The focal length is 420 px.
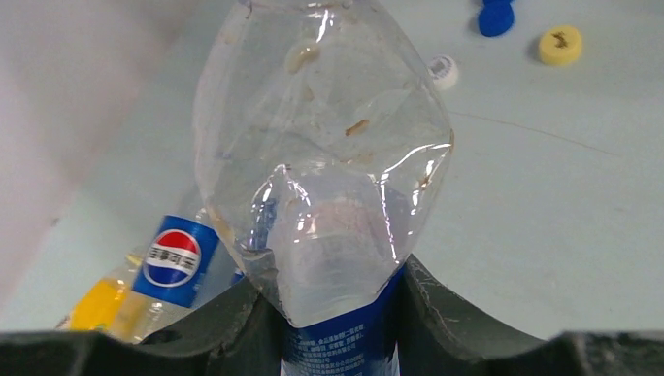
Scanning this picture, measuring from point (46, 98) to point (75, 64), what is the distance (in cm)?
5.9

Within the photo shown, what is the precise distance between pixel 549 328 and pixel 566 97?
0.172 metres

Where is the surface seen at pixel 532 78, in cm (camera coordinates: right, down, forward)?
(16.1, -8.8, 33.0)

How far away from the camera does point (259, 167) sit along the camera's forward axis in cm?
9.2

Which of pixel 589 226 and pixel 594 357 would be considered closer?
pixel 594 357

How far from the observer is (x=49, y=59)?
56.4 centimetres

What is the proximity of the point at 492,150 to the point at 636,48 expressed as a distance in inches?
4.89

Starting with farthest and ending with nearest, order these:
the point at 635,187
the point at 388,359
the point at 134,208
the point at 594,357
the point at 134,208 > the point at 635,187 > the point at 388,359 > the point at 594,357

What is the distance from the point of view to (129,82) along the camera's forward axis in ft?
2.104

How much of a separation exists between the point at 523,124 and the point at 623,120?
0.216 ft

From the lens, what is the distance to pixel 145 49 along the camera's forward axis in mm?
644

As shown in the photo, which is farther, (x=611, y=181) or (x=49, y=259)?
(x=49, y=259)

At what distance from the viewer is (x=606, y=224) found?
262 mm

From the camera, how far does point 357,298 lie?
0.099 m

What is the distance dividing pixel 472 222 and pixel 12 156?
1.940 ft

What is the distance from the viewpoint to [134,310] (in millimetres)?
385

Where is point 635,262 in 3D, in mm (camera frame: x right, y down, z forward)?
(188, 46, 246)

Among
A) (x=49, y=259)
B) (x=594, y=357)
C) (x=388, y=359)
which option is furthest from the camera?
(x=49, y=259)

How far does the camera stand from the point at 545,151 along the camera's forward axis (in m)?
0.301

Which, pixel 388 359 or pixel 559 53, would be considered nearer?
pixel 388 359

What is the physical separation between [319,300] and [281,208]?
0.078 feet

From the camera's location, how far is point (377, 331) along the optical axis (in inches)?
4.20

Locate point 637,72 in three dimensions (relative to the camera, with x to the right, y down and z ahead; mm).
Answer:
(219, -83, 291)
